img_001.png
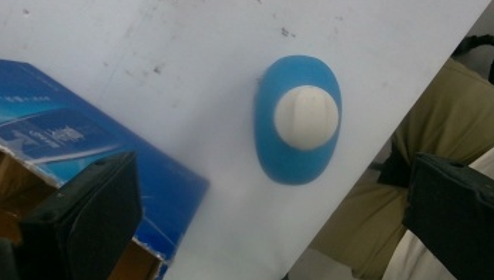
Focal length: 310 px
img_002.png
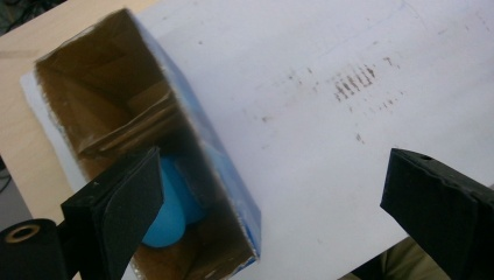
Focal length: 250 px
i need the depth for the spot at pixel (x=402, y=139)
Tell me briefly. Around 381 mm.
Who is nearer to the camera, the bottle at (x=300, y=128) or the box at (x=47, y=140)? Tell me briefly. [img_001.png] The bottle is closest.
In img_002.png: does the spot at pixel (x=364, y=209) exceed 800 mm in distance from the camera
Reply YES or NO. NO
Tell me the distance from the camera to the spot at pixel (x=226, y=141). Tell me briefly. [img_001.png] Somewhere near 352 mm.
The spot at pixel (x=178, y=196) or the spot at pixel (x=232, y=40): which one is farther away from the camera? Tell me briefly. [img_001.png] Probably the spot at pixel (x=232, y=40).
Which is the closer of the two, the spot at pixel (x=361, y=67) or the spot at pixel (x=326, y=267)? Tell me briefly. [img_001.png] Pretty sure it's the spot at pixel (x=361, y=67).
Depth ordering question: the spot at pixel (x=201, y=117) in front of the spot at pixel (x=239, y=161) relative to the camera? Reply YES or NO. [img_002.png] YES
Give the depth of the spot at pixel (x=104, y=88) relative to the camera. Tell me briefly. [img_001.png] The spot at pixel (x=104, y=88) sits about 344 mm away.
